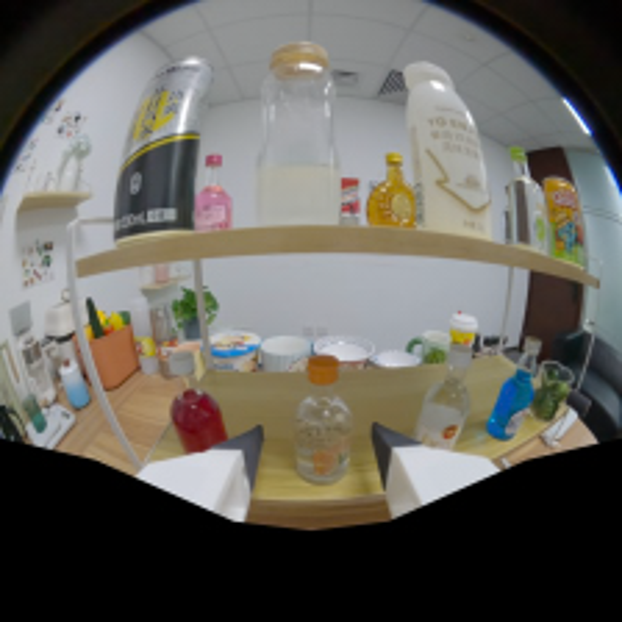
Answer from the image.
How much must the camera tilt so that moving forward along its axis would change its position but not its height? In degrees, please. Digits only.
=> 15
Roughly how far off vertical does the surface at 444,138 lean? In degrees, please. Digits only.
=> 1
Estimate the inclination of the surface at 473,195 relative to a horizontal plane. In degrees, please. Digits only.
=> 90
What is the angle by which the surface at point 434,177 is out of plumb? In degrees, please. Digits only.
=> 0
